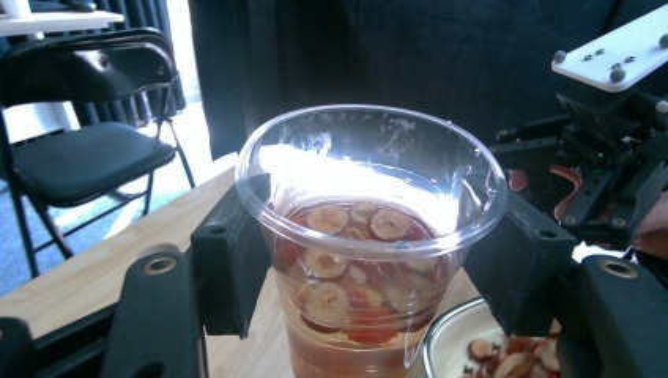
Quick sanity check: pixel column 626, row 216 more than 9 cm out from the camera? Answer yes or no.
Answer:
yes
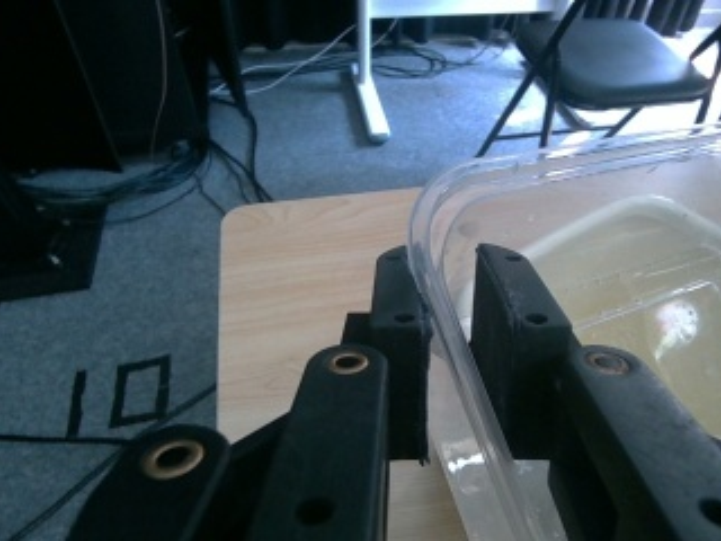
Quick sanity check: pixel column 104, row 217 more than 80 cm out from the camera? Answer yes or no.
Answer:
yes
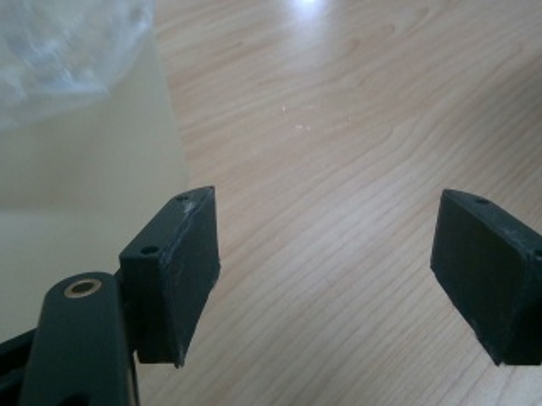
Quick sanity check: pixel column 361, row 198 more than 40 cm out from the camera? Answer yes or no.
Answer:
no
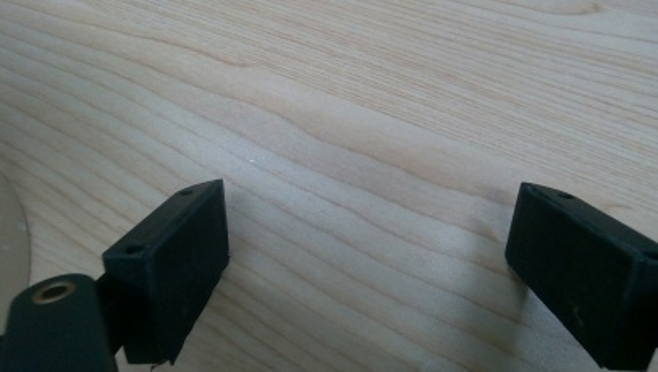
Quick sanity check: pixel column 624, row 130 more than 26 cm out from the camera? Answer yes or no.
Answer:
no
